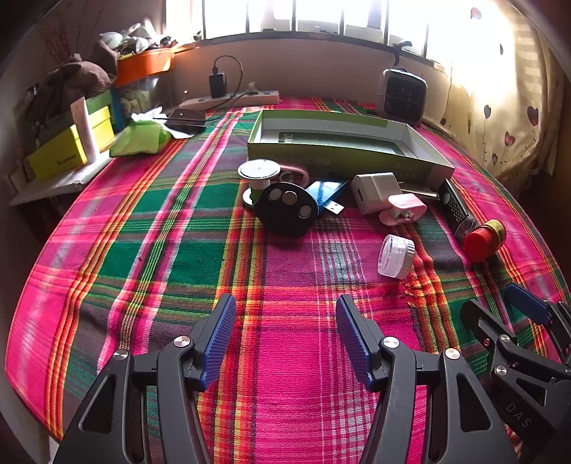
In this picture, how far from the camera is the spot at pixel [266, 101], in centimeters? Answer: 45.5 cm
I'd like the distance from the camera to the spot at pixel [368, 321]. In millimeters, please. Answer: 86 mm
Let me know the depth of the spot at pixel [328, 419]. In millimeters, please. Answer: 82 mm
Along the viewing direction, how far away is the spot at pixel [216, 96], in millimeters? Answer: 452 mm
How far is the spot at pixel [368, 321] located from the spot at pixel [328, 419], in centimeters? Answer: 5.6 cm
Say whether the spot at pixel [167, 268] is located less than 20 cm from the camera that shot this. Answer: Yes
